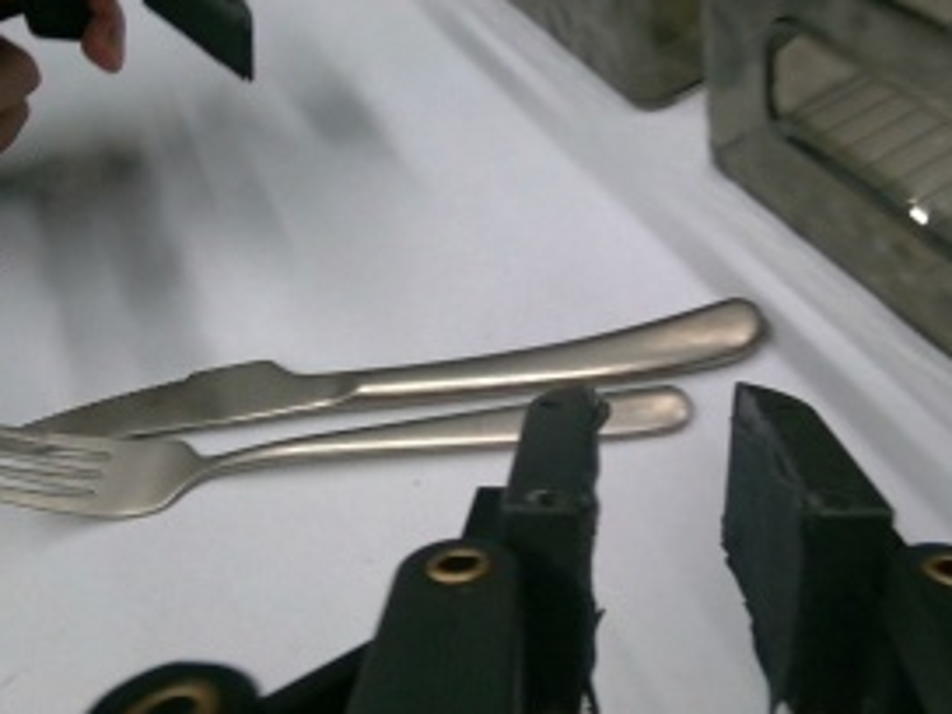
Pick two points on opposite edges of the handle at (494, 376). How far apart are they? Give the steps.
True span ≈ 11.0 cm
Edges: (348, 405), (760, 325)
Span in the image = √((760 - 348)² + (405 - 325)²) = 420 px
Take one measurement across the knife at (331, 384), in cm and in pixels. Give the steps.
True span ≈ 21.2 cm
Edges: (29, 424), (765, 328)
Span in the image = √((765 - 29)² + (424 - 328)²) = 742 px
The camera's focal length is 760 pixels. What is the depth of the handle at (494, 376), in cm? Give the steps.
Distance = focal length × true span / span in the image = 760 × 11.0 / 420 = 19.9 cm
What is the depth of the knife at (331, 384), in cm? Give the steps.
Distance = focal length × true span / span in the image = 760 × 21.2 / 742 = 21.7 cm
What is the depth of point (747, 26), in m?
0.181
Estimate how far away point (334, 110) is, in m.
0.294
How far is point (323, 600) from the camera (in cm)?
17.4
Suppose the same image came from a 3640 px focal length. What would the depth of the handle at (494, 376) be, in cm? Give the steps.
Distance = focal length × true span / span in the image = 3640 × 11.0 / 420 = 95.3 cm
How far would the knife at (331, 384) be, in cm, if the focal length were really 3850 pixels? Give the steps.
Distance = focal length × true span / span in the image = 3850 × 21.2 / 742 = 110.0 cm
